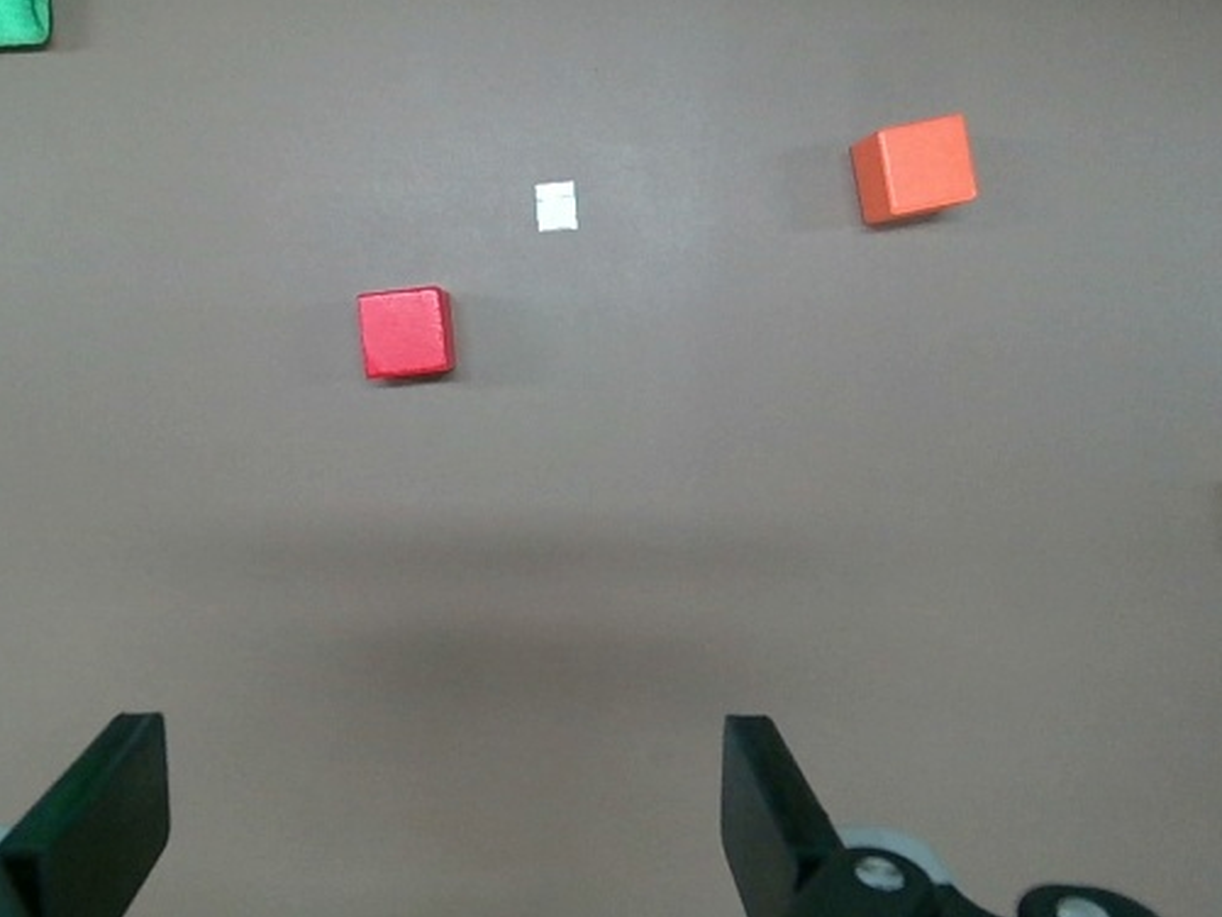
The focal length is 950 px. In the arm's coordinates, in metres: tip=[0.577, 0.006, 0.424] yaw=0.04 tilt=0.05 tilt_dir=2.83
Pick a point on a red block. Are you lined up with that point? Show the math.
Red block: at (406, 323)
Spot straight below the gripper: (526, 431)
Offset right in the picture ≈ -0.067 m
Offset up in the picture ≈ 0.070 m
Picture right, in the arm's axes = (cos(yaw), sin(yaw)) = (cos(0.04), sin(0.04)) = (0.999, 0.040)
Picture up, in the arm's axes = (-sin(yaw), cos(yaw)) = (-0.040, 0.999)
Move = offset right * picture right + offset up * picture up = -0.067 * (0.999, 0.040) + 0.070 * (-0.040, 0.999) = (-0.070, 0.067) m
Target = tip + move = (0.577, 0.006) + (-0.070, 0.067) = (0.507, 0.073) m
Length of the move = sqrt((-0.070)^2 + 0.067^2) = 0.097 m
Lined up (within 0.02 m)? 0.097 >= 0.02, so no
